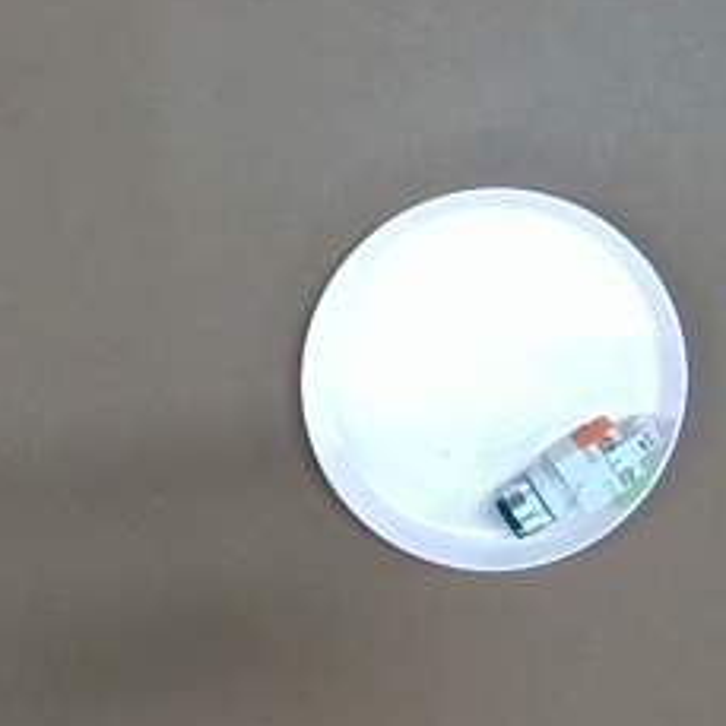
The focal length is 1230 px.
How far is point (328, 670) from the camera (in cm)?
63.4
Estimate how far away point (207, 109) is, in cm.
59.2
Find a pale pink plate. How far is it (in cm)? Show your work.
Position in the image: (451, 343)
Edge pixels: (335, 486), (654, 273)
Size in pixels = √((654 − 335)² + (486 − 273)²) = 384 px
Real size ≈ 18.4 cm
Depth = focal length × real size / size in pixels = 1230 × 18.4 / 384 = 58.9 cm
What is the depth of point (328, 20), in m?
0.583
